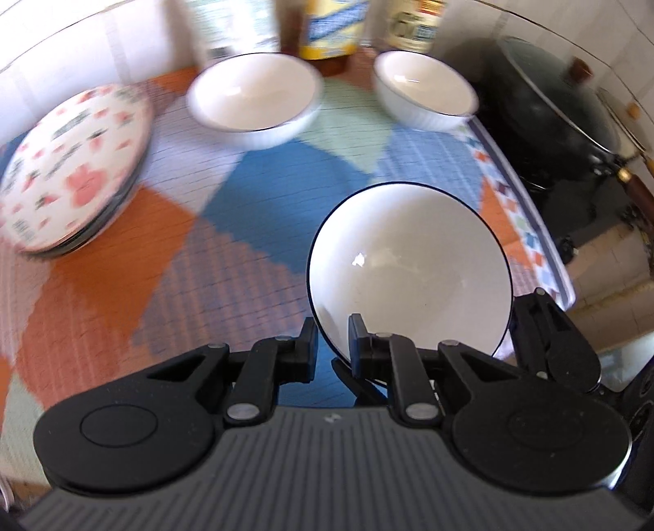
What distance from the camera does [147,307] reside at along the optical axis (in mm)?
216

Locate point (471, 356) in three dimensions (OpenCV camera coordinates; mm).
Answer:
(44, 30, 84)

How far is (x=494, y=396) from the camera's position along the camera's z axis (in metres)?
0.061

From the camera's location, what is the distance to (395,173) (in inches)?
11.65

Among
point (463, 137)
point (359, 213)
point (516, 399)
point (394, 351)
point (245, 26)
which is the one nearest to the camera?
point (516, 399)

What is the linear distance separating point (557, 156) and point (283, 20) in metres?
0.393

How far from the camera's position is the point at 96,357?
19.3cm

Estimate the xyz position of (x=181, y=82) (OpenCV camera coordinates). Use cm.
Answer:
(-18.9, -22.3, 30.6)

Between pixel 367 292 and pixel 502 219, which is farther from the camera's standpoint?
pixel 502 219

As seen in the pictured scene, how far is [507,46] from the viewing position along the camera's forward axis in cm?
30.8

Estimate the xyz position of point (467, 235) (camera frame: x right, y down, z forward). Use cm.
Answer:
(8.8, -1.5, 18.1)

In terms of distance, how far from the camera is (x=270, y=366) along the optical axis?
0.267 ft

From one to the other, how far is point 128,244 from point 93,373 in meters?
0.121

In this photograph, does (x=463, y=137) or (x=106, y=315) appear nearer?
(x=106, y=315)

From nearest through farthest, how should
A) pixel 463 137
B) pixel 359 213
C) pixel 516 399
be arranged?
1. pixel 516 399
2. pixel 359 213
3. pixel 463 137

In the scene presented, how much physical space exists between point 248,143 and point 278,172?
0.049m

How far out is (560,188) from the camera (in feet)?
1.393

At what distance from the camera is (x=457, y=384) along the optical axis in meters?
0.073

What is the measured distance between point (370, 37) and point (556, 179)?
0.345m

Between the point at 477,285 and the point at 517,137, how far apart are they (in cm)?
29.2

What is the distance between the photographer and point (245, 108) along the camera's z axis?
0.874ft

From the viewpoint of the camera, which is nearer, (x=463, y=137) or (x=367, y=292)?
(x=367, y=292)

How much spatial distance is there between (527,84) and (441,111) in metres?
0.134
